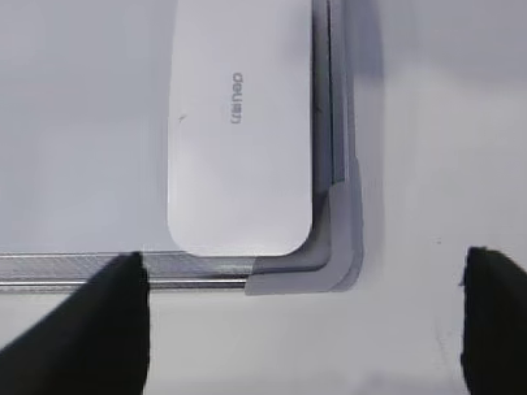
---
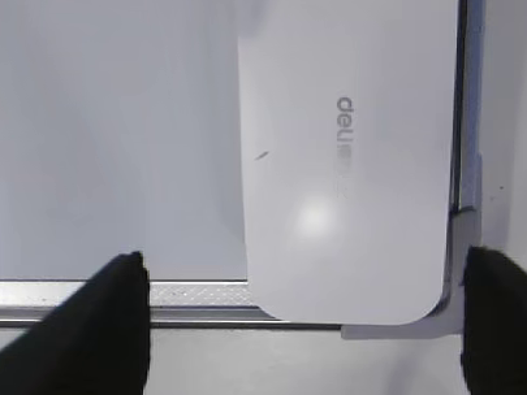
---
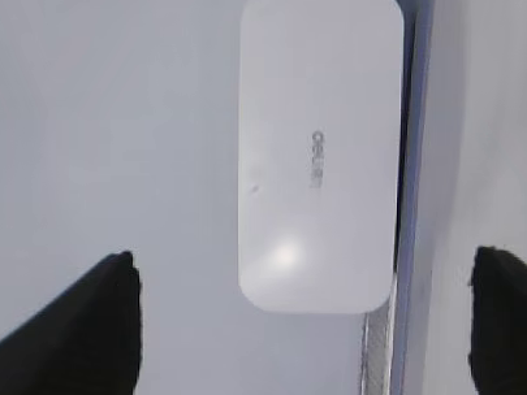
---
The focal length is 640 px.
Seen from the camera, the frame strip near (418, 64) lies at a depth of twenty-six centimetres.
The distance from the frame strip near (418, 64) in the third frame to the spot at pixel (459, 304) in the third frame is eleven centimetres.
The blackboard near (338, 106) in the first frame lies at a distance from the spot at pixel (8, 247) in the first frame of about seventeen centimetres.
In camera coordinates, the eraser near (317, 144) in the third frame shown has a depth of twenty-four centimetres.
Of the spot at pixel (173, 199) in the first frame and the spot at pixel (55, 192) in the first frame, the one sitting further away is the spot at pixel (55, 192) in the first frame.
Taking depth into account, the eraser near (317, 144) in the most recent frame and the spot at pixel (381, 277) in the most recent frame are six centimetres apart.
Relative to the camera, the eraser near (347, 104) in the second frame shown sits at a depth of eighteen centimetres.
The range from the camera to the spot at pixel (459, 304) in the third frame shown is twenty-nine centimetres.
